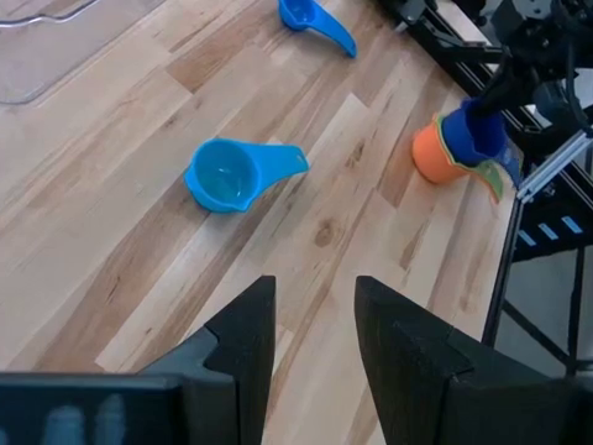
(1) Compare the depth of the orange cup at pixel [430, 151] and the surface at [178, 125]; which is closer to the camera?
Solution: I'd say the surface at [178, 125].
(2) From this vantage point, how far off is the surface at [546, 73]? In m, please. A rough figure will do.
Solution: It's about 0.42 m away.
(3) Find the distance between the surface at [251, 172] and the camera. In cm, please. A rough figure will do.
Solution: 38 cm from the camera.
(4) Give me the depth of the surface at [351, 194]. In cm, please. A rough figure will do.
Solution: Around 47 cm.
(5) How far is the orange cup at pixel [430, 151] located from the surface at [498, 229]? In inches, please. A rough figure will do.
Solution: It's about 7 in.
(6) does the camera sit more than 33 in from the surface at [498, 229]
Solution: no
